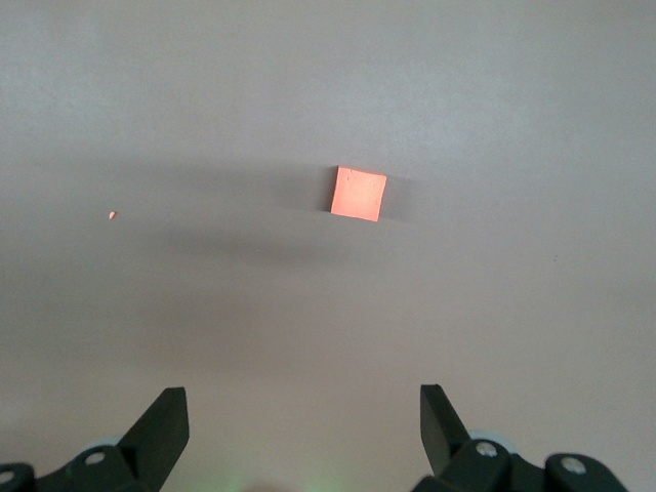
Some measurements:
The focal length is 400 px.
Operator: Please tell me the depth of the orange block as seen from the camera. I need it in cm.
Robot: 50.6 centimetres
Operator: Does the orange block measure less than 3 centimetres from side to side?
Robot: No
